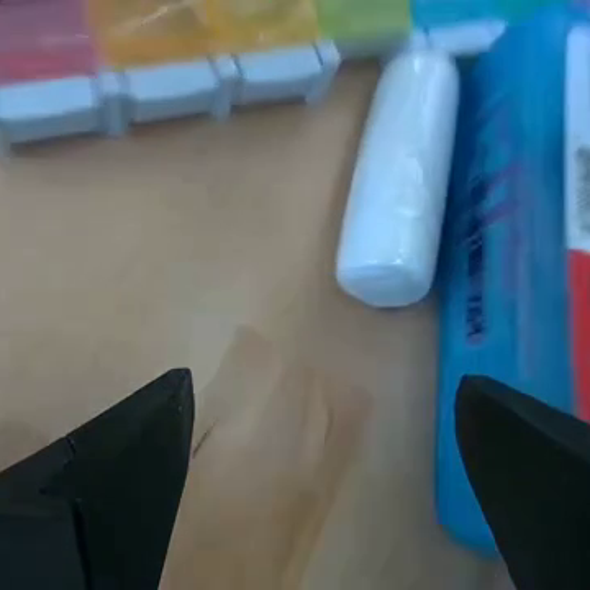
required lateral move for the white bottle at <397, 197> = Right
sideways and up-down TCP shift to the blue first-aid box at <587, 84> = Right by 7.4 centimetres, up by 6.2 centimetres
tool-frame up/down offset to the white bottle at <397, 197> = Up by 3.2 centimetres
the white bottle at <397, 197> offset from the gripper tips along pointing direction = 5.0 centimetres
